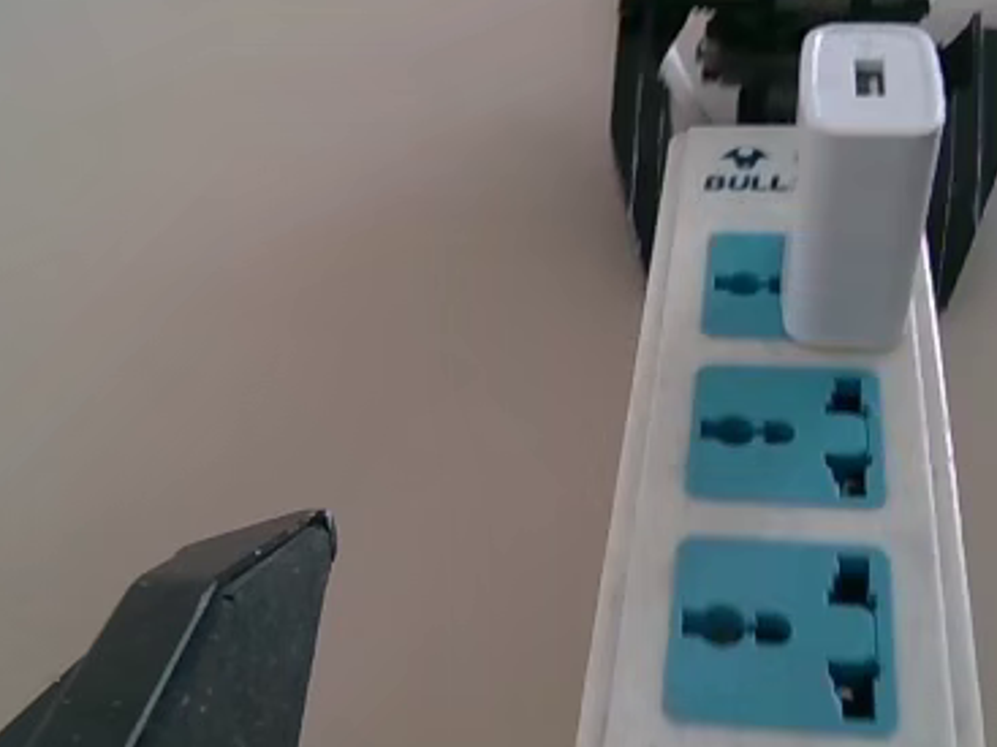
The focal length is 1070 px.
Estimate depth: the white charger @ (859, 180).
Approx. 0.164 metres
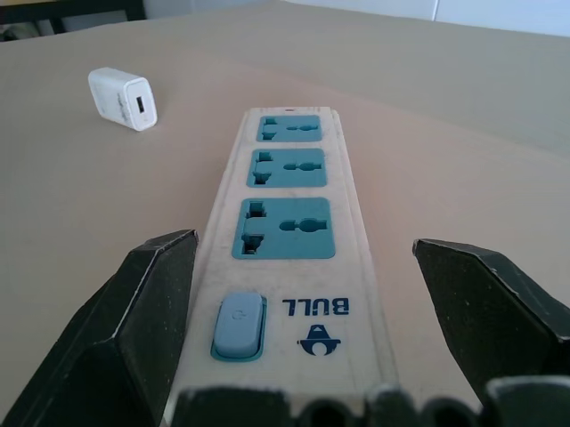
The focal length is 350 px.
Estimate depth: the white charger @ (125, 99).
Approx. 0.267 metres
